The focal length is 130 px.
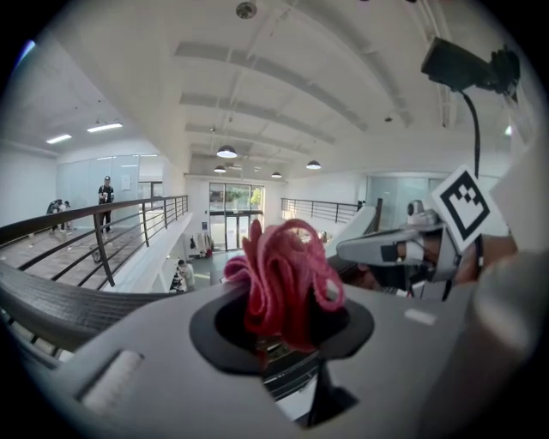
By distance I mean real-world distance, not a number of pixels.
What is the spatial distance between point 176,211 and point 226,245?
4349 mm

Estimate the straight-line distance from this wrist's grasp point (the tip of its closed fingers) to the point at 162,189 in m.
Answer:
4.69

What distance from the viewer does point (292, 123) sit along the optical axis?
3.76 metres

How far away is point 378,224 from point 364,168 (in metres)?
1.98

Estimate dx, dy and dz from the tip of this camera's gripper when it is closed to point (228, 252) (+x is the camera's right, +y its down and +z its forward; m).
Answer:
(-2.972, 2.401, 7.510)

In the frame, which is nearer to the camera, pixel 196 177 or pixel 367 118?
pixel 367 118

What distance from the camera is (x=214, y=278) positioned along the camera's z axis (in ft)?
13.49

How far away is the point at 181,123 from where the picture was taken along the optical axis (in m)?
2.96

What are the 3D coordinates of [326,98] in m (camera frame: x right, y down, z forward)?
(1.255, -2.877, 2.445)

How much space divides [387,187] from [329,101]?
4.24m

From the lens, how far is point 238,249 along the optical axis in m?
8.10

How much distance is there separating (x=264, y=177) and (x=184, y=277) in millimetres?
5932

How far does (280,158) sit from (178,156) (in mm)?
4953

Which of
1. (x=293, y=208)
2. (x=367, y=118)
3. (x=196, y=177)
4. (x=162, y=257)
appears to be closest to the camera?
(x=162, y=257)

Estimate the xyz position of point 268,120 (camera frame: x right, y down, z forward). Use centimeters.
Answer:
(-23.8, -281.5, 340.0)

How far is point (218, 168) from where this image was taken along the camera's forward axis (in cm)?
522.7

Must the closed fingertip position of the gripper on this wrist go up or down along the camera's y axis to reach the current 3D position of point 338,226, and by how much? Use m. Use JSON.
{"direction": "down", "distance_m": 0.511}

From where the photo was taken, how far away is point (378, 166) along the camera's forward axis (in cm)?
345.7

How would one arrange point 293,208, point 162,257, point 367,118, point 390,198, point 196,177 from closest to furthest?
point 162,257, point 367,118, point 390,198, point 196,177, point 293,208

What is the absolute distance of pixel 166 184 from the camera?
333.9 centimetres

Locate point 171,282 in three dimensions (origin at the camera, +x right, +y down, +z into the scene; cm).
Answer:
(-255.3, 169.0, 240.7)

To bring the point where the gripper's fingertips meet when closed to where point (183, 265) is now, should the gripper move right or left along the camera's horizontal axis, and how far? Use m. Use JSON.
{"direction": "left", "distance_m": 2.956}

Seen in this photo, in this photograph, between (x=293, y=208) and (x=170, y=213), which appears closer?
(x=170, y=213)

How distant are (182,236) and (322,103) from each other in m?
8.06

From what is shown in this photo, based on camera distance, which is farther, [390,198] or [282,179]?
[282,179]

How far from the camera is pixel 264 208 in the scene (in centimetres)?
817.6

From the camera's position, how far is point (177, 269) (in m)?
3.36
